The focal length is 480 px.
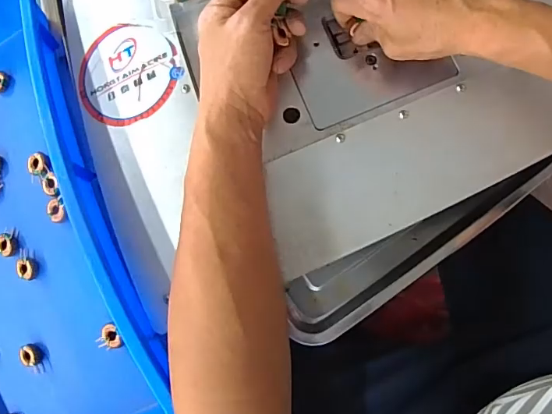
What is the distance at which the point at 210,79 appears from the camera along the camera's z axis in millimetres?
329

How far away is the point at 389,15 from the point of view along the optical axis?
322mm

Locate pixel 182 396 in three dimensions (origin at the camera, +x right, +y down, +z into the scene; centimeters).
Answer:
(-6.7, 12.5, 29.7)

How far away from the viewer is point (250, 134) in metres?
0.34

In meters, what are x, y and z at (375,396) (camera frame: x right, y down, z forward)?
(0.095, 0.204, 0.475)

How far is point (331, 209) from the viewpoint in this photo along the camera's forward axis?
0.36 m

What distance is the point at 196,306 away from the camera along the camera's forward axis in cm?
30.5

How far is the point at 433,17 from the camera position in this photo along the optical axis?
0.31m

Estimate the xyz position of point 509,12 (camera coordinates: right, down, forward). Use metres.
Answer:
(0.162, -0.138, 0.289)

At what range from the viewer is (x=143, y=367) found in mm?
323

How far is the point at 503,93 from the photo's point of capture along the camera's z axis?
374 millimetres

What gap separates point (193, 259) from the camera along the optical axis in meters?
0.32

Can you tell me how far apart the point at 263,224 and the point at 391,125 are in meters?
0.13
